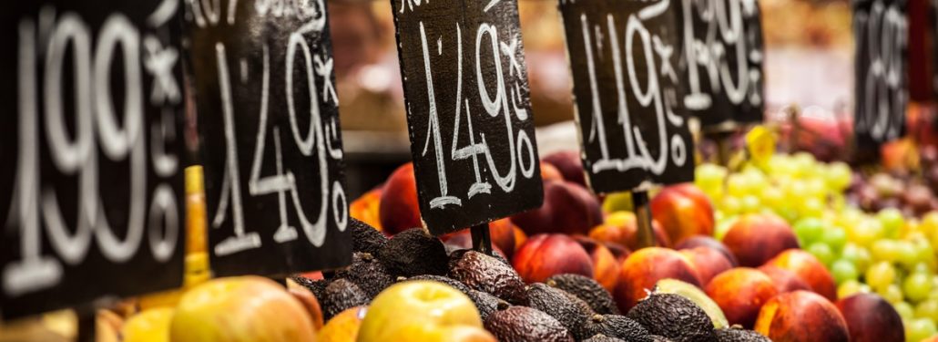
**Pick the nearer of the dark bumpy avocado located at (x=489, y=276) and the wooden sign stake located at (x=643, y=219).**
The dark bumpy avocado.

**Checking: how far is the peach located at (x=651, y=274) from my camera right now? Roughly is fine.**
49 in.

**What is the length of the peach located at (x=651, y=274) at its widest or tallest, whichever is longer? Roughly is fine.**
3 in.

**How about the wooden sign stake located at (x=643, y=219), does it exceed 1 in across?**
No.

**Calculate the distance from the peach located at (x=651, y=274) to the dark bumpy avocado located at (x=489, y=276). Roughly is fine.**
7 in.

